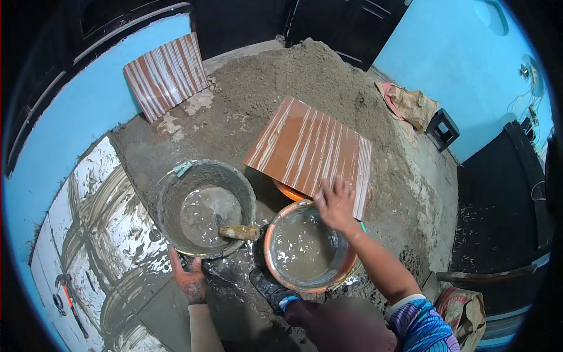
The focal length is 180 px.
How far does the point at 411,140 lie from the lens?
1131 millimetres

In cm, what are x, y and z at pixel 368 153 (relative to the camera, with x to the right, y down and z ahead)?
(32.9, -9.3, 64.2)

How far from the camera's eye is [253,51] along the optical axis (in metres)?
1.119

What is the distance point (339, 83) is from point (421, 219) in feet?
3.064

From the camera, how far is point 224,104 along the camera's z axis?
0.867m

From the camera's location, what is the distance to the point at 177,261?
13.94 inches

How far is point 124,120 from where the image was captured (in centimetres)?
65.8

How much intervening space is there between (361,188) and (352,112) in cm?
52.8

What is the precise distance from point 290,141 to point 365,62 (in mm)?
1507

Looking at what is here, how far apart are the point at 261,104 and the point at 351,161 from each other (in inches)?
21.01

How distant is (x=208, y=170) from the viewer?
20.73 inches

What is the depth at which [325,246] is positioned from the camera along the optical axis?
568mm

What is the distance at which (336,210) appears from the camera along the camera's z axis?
45.4cm

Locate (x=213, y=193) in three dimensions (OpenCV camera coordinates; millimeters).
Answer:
(-236, 55, 588)

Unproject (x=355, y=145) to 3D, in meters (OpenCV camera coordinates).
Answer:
(0.274, -0.122, 0.641)

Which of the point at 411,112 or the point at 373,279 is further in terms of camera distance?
the point at 411,112

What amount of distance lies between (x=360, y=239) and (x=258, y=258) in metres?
0.368

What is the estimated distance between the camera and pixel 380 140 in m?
0.969

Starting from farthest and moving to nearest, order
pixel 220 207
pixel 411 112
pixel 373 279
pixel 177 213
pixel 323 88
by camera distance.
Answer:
pixel 411 112 > pixel 323 88 > pixel 220 207 > pixel 177 213 > pixel 373 279

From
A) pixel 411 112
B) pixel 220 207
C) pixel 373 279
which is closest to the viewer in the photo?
pixel 373 279

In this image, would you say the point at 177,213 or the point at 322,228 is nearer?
the point at 177,213

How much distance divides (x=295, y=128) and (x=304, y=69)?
0.472m

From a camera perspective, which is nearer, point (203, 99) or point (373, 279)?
point (373, 279)
